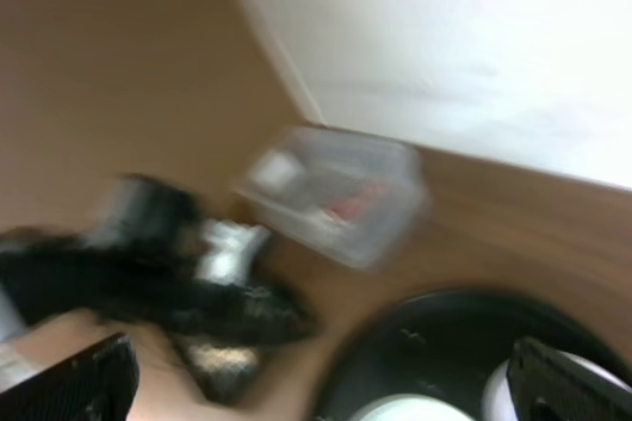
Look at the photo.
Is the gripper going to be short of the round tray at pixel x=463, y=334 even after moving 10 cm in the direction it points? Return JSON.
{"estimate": true}
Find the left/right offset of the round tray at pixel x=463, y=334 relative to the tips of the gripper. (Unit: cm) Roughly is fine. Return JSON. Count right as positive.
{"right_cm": 18}
